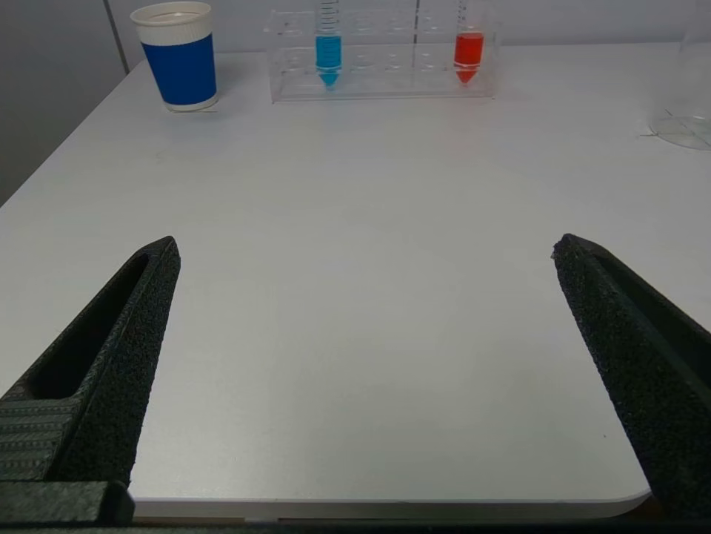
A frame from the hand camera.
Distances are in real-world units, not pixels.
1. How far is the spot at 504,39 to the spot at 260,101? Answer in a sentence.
They're about 359mm apart.
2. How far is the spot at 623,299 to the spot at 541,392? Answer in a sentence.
They're about 168mm apart.
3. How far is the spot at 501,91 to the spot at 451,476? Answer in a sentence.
They're about 448mm apart.
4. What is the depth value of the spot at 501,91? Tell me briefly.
537mm or so.
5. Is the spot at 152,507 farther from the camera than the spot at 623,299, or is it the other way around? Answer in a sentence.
I'd go with the spot at 152,507.
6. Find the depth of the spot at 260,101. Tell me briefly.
Approximately 523mm.
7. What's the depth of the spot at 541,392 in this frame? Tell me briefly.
249mm.
